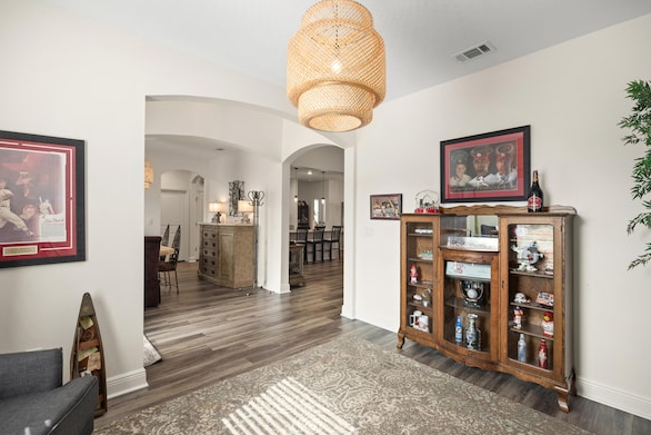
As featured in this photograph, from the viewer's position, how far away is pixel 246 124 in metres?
5.47

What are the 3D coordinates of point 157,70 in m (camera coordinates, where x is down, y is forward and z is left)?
(-1.26, 2.68, 1.45)

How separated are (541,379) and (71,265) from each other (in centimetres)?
367

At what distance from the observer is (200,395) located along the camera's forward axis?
7.82 feet

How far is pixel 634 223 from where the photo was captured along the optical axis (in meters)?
2.10

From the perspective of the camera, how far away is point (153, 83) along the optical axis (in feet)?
8.74

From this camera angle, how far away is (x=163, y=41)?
2.68m

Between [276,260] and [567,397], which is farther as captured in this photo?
[276,260]

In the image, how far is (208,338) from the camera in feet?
11.5

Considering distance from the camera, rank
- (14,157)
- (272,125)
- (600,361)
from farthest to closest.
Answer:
(272,125), (600,361), (14,157)

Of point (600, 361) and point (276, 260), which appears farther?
point (276, 260)

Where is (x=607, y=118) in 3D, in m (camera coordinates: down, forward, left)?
(-0.77, 2.46, -2.20)

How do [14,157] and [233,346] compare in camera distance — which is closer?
[14,157]

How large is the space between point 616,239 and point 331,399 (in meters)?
2.52

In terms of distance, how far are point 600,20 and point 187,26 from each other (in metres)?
3.16

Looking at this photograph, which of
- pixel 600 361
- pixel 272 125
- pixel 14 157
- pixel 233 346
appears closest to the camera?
pixel 14 157

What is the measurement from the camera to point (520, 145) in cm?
290

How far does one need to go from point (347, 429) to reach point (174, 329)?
104 inches

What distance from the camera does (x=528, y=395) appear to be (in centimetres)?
249

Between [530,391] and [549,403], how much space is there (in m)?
0.18

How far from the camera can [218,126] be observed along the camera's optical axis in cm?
532

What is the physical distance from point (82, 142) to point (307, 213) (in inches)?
395

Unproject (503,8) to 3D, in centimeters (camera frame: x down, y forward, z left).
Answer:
(-148, 224, -126)
